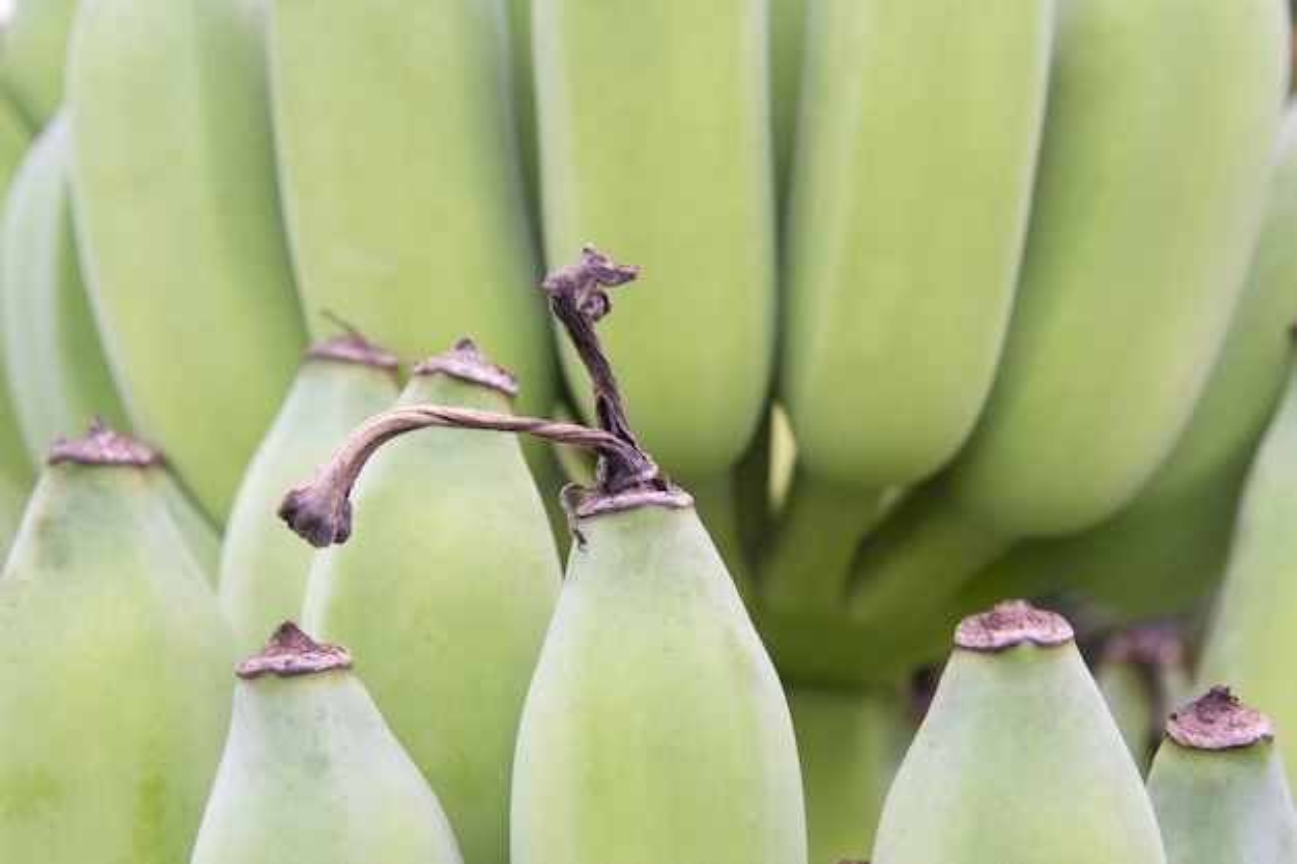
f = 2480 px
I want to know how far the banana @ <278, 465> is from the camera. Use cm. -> 40.9 cm
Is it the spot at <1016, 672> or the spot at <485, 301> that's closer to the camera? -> the spot at <1016, 672>
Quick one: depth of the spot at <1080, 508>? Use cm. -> 45.6 cm
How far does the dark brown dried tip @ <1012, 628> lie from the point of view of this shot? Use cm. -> 31.3 cm
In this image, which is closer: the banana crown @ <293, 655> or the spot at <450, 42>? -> the banana crown @ <293, 655>
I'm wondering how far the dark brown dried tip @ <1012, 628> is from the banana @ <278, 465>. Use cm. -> 14.5 cm
